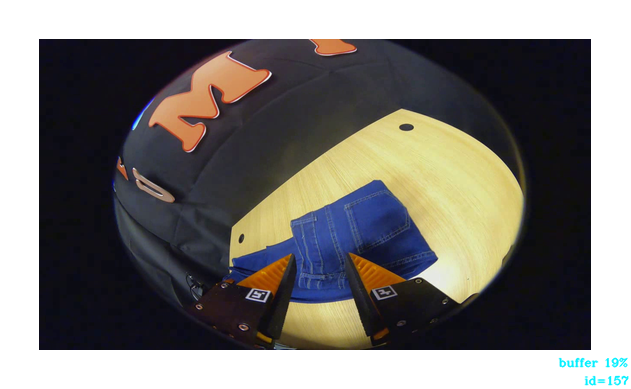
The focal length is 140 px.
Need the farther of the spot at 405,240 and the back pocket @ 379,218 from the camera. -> the back pocket @ 379,218
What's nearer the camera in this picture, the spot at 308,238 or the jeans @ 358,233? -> the jeans @ 358,233
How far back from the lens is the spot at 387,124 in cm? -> 38.7 centimetres
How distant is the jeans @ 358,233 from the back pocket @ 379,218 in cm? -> 4.6 centimetres
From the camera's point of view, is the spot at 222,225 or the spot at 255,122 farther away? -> the spot at 222,225
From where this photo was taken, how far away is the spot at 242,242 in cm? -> 55.5 centimetres
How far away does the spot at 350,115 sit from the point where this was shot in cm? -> 38.6 centimetres
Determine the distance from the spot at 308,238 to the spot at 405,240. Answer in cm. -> 17.8 centimetres
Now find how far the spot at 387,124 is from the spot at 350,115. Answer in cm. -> 14.4 centimetres
